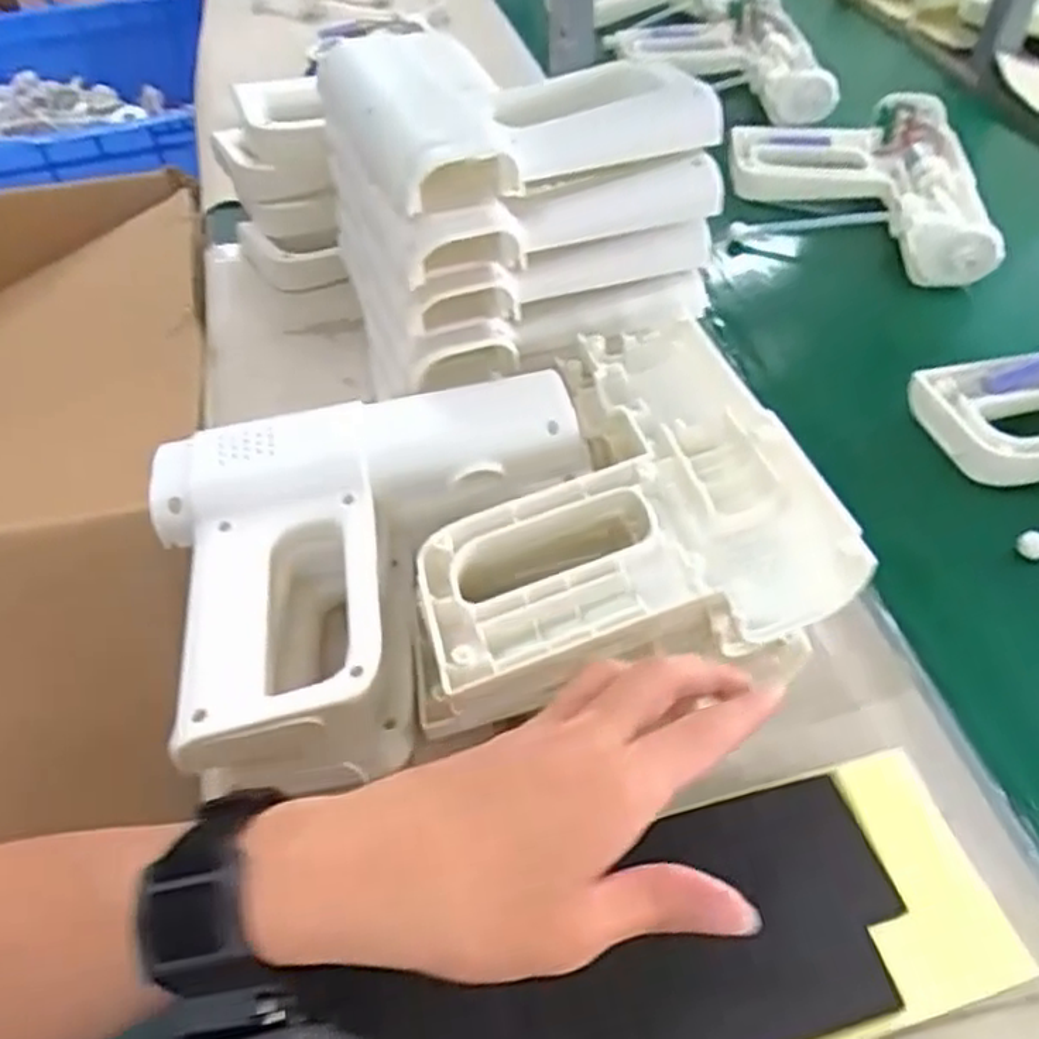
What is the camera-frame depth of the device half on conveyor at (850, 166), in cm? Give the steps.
Edges: (734, 190), (979, 190)
True size across the line of sight ≈ 19.7 cm
Size in pixels = 979 - 734 = 245 px
Focal length ≈ 890 px
Distance = focal length · true size / size in pixels = 890 · 19.7 / 245 = 71.6 cm
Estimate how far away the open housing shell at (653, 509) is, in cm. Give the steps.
Edges: (415, 561), (875, 561)
True size across the line of sight ≈ 22.1 cm
Size in pixels = 875 - 415 = 460 px
Distance = focal length · true size / size in pixels = 890 · 22.1 / 460 = 42.8 cm
